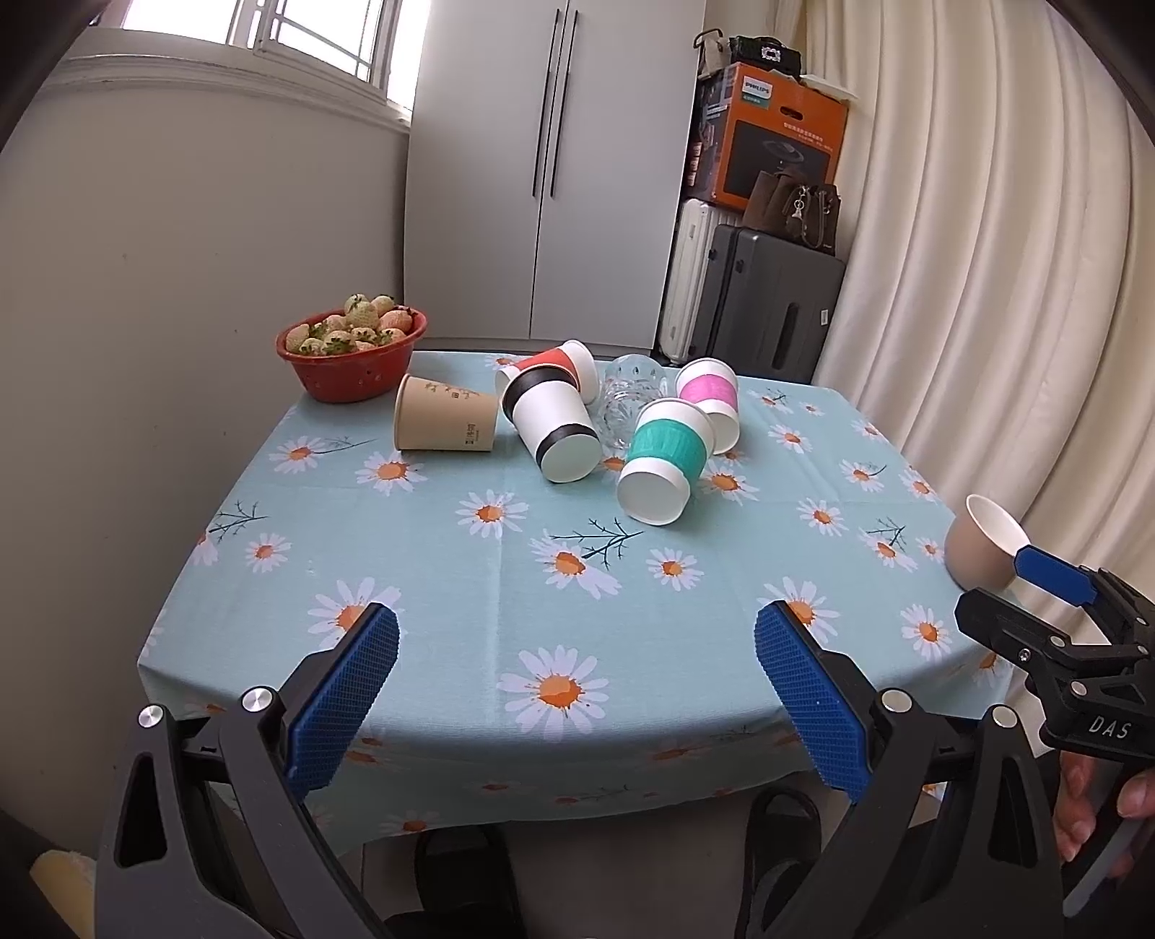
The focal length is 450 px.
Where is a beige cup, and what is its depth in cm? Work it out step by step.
Pixel: (434, 415)
Edges: (441, 450), (449, 386)
Size in pixels = √((449 - 441)² + (450 - 386)²) = 64 px
Real size ≈ 5.5 cm
Distance from the camera = focal length × real size / size in pixels = 450 × 5.5 / 64 = 38.7 cm
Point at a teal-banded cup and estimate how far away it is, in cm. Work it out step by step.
Pixel: (671, 445)
Edges: (629, 450), (700, 473)
Size in pixels = √((700 - 629)² + (473 - 450)²) = 75 px
Real size ≈ 5.9 cm
Distance from the camera = focal length × real size / size in pixels = 450 × 5.9 / 75 = 35.4 cm
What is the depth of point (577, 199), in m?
1.37
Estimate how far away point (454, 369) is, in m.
0.54
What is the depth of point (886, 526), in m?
0.38
